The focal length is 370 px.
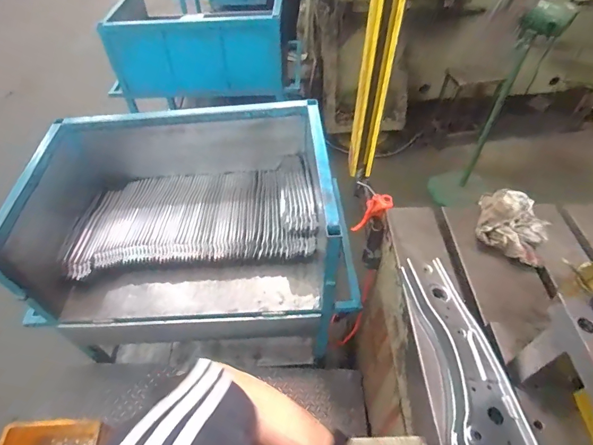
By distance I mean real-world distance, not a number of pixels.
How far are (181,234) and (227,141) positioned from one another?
438mm

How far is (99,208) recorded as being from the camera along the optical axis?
142.0cm

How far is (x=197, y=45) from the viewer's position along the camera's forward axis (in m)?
2.08

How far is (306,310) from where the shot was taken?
49.35 inches

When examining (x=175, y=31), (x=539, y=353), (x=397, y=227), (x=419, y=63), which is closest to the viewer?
(x=539, y=353)

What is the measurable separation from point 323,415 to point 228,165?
1047 millimetres

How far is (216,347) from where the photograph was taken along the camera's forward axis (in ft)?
5.62

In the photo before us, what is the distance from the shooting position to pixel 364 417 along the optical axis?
1313 mm

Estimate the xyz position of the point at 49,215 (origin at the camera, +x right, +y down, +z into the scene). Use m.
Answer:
(-0.906, -0.024, 1.270)

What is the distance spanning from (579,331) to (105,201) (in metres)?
1.49

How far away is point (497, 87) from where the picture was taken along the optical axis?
2.43 metres

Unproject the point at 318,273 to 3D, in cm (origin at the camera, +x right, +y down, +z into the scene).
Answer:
(7.5, 18.6, 134.2)

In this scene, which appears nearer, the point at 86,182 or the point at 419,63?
the point at 86,182

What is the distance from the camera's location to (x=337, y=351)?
1691 mm

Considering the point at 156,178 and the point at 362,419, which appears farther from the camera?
the point at 156,178

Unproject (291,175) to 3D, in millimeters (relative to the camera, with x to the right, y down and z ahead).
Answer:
(-25, -184, 1440)

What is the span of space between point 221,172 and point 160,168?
0.26m

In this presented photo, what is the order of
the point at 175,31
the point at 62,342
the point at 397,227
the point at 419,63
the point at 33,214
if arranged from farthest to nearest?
the point at 419,63 → the point at 175,31 → the point at 62,342 → the point at 33,214 → the point at 397,227

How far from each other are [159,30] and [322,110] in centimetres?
130.3

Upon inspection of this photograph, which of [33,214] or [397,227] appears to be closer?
[397,227]

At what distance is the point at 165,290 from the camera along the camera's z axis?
1288mm

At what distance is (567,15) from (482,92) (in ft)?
2.74

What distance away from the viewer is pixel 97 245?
1.30 meters
